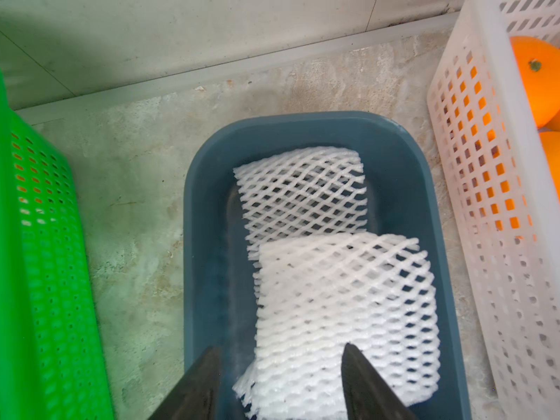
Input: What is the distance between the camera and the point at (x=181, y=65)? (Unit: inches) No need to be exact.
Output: 10 inches
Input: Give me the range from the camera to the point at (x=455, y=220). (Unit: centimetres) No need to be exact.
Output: 21 centimetres
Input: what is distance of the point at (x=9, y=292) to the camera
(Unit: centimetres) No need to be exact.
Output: 11 centimetres
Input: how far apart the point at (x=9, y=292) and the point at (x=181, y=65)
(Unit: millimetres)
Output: 226 millimetres
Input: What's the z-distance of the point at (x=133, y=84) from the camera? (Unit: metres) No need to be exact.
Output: 0.25 metres
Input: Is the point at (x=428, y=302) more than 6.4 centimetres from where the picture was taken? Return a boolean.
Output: true
